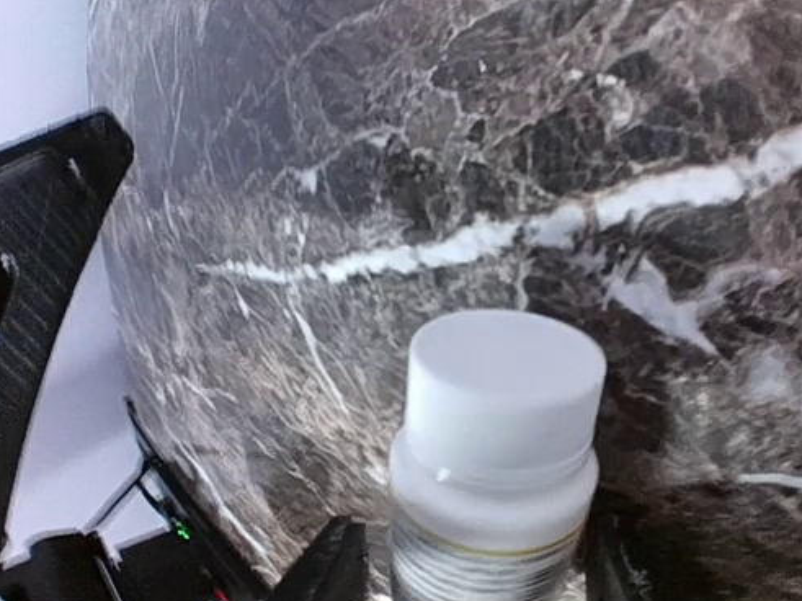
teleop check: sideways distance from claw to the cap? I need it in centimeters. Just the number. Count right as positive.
0.3
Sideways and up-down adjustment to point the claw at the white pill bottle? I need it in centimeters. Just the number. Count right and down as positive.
[0.2, -3.0]
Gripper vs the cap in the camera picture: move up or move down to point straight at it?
up
